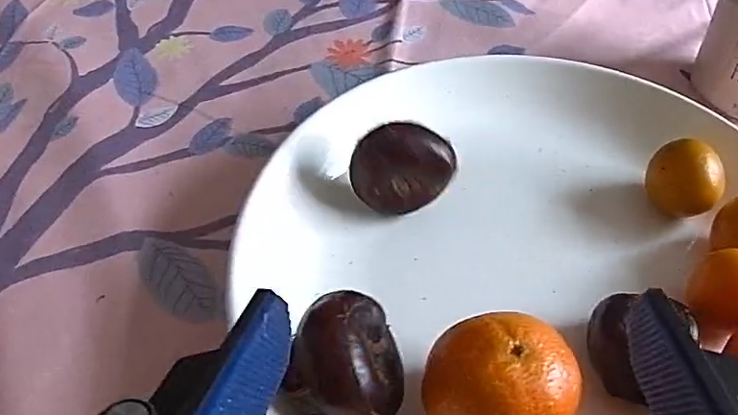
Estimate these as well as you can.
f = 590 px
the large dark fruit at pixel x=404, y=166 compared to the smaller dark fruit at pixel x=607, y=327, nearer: the smaller dark fruit
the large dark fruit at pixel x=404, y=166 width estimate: 39 mm
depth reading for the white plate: 256 mm
